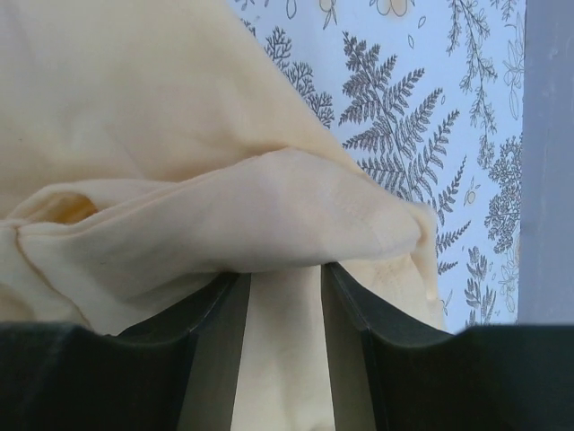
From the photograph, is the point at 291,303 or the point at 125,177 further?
the point at 291,303

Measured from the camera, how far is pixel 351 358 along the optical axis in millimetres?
79

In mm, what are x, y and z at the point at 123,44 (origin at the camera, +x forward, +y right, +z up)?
(115, -54, 58)

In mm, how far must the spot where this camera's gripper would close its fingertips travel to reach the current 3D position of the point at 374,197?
48

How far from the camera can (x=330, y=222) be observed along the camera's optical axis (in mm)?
138

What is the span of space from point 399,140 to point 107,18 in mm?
140

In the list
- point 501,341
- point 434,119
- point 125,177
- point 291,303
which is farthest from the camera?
point 434,119

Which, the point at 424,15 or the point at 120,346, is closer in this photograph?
the point at 120,346

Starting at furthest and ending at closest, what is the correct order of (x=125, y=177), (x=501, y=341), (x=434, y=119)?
(x=434, y=119), (x=125, y=177), (x=501, y=341)

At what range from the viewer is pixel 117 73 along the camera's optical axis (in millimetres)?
116

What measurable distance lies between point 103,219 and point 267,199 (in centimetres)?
5.4

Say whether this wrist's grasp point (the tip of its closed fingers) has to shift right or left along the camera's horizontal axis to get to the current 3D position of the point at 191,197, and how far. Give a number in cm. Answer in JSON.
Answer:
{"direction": "left", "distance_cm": 3.1}

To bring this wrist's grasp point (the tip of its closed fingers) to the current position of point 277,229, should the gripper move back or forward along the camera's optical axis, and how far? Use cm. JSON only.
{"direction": "back", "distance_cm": 2.0}

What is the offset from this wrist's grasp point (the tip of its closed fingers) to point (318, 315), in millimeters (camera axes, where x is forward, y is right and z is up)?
(17, 16, -26)

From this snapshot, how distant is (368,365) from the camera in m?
0.062

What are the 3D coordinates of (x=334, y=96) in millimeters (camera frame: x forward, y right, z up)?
(161, 21, 56)

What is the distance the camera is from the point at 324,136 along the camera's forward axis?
155 millimetres

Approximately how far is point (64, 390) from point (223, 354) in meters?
0.062

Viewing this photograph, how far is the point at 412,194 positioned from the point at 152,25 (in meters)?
0.149

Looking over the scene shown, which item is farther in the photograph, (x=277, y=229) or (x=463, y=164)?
(x=463, y=164)

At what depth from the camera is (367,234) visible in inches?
5.71

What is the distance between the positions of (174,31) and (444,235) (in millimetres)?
184

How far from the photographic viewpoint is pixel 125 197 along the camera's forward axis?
113 mm

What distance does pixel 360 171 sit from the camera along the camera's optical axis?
6.71 inches

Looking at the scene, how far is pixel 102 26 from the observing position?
0.111 m

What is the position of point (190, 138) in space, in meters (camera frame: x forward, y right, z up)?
(0.128, -0.035, 0.029)
